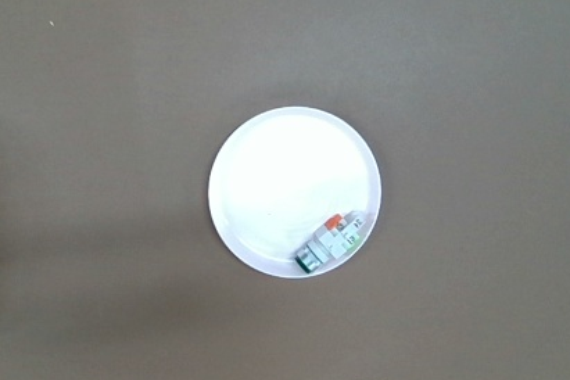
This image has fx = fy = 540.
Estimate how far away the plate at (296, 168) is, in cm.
58.4
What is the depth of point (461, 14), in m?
0.565
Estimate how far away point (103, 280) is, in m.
0.610
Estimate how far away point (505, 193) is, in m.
0.587
